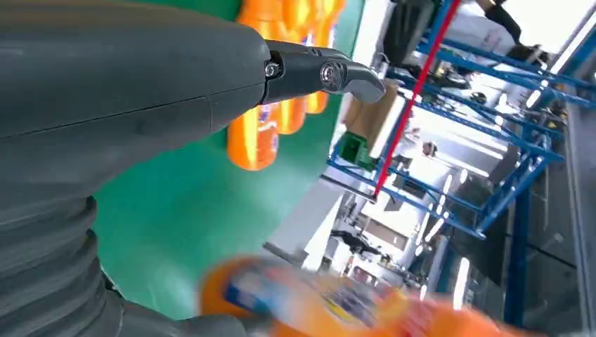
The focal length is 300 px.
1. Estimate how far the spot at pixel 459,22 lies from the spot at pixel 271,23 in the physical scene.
236.5 centimetres
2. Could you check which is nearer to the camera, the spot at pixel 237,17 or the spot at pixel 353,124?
the spot at pixel 237,17
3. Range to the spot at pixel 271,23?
39.0 centimetres
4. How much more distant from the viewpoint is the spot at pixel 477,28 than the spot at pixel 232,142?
168.1 centimetres
